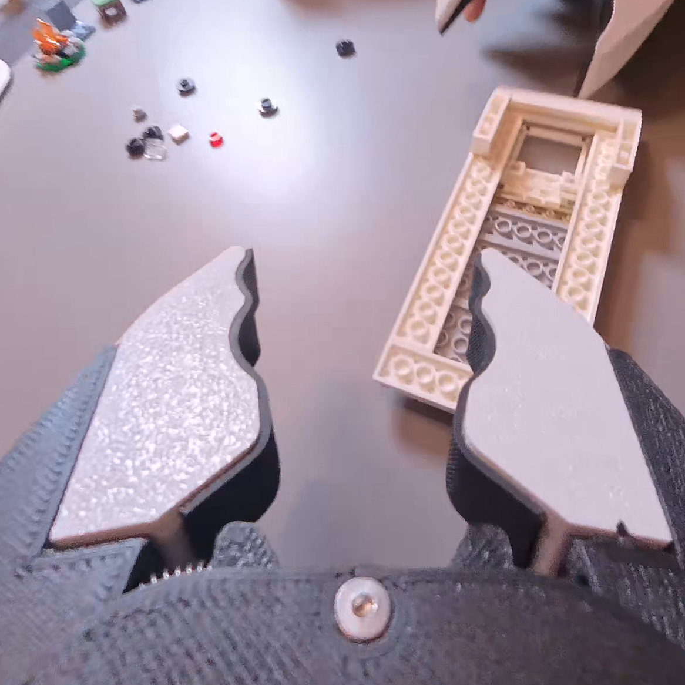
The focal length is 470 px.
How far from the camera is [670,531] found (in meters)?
0.063

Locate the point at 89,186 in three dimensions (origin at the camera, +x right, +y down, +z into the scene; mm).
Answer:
(-130, -83, 244)

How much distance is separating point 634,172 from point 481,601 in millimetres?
216

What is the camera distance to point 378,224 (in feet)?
0.685

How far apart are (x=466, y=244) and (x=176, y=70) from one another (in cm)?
22.0

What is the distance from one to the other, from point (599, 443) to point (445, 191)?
16.3 centimetres

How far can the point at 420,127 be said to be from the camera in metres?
0.230

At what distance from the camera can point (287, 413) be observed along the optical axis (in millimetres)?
180

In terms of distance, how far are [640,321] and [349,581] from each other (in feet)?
0.545

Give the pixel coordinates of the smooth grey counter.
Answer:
[107, 331]

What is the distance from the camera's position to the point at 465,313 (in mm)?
175

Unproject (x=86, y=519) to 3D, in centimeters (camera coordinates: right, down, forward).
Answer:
(-3.3, 2.2, 6.7)

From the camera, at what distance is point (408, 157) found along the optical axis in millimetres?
223

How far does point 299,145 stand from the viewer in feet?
0.774

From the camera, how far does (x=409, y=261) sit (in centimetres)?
19.9
